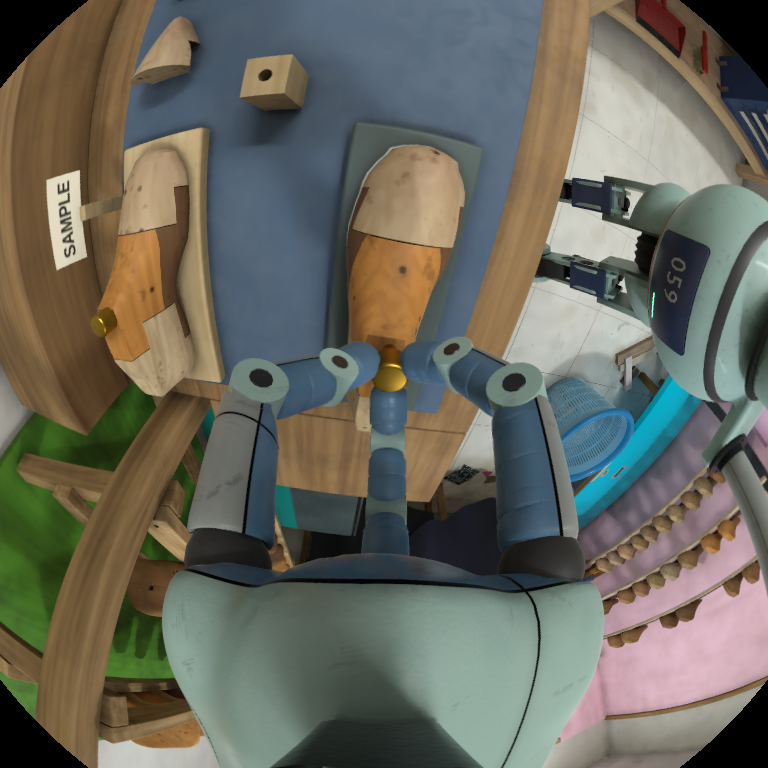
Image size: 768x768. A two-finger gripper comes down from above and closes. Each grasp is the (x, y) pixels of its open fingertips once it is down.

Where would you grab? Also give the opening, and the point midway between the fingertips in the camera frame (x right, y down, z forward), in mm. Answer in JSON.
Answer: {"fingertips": [[271, 134], [291, 48]], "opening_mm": 70, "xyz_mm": [-66, -189, 110]}

